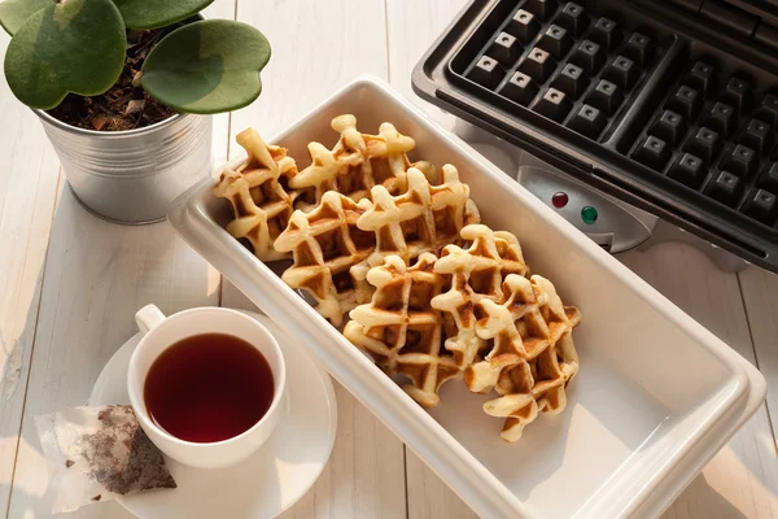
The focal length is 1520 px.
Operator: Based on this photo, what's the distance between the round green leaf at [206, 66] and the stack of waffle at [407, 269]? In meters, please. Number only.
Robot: 0.150
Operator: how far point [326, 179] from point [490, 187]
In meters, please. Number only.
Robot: 0.092
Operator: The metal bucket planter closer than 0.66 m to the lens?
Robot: no
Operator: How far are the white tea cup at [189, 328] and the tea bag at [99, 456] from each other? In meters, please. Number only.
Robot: 0.081
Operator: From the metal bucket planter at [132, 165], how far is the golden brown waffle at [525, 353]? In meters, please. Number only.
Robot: 0.244
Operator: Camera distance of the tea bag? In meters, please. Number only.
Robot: 0.796
